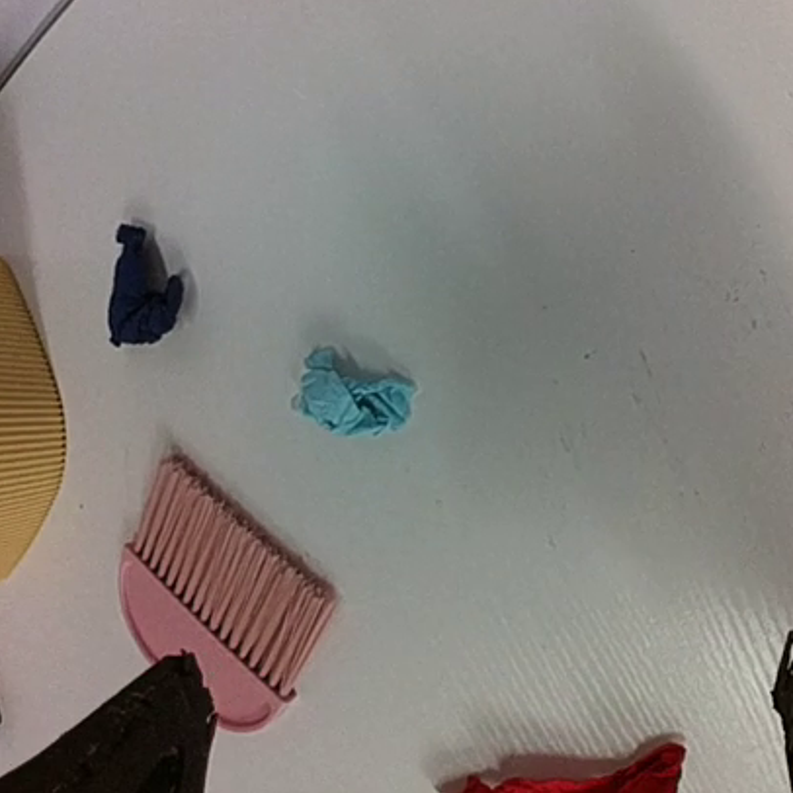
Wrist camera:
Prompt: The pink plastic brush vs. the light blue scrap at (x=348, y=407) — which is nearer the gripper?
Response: The light blue scrap.

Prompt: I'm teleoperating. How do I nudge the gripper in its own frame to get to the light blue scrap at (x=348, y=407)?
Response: Left 5.5 cm / down 4.2 cm / forward 16.1 cm.

